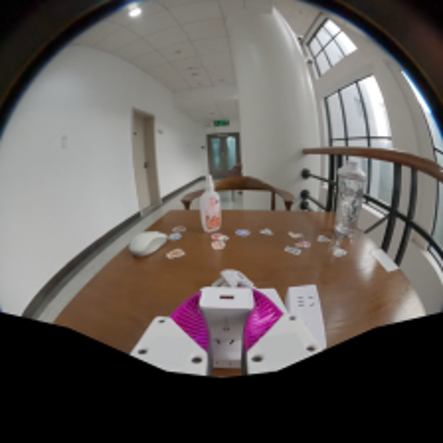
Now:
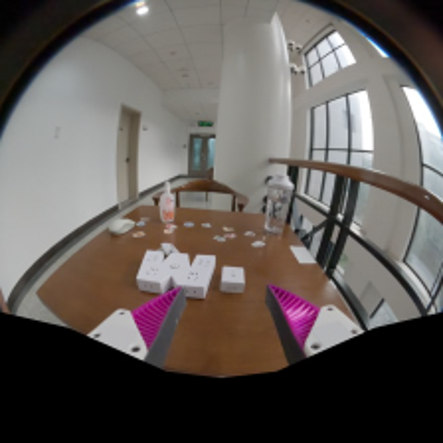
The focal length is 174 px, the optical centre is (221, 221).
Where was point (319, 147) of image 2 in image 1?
[338, 137]
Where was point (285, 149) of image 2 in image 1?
[316, 139]
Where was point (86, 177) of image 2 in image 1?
[102, 185]
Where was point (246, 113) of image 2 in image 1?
[271, 103]
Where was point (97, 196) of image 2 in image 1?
[117, 205]
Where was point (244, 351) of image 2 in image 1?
out of view
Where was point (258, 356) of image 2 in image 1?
out of view
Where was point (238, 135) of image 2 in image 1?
[266, 126]
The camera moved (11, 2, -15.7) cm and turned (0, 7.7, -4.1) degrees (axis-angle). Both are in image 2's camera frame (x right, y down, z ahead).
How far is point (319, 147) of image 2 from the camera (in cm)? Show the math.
Same point in image 1: (338, 137)
Lens distortion: too large to triangulate
Estimated depth ≈ 513.2 cm
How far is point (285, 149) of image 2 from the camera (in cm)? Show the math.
Same point in image 1: (316, 139)
Lens distortion: too large to triangulate
Estimated depth ≈ 161.5 cm
